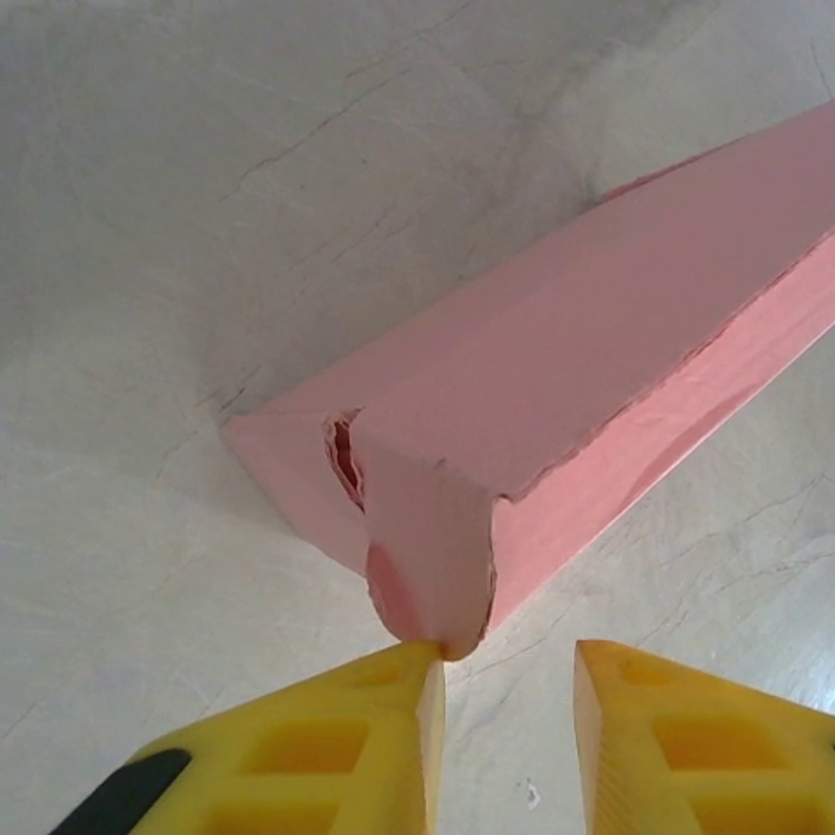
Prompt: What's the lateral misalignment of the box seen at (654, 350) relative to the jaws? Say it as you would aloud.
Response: right by two centimetres

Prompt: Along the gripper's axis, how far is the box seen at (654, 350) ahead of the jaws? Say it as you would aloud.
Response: two centimetres

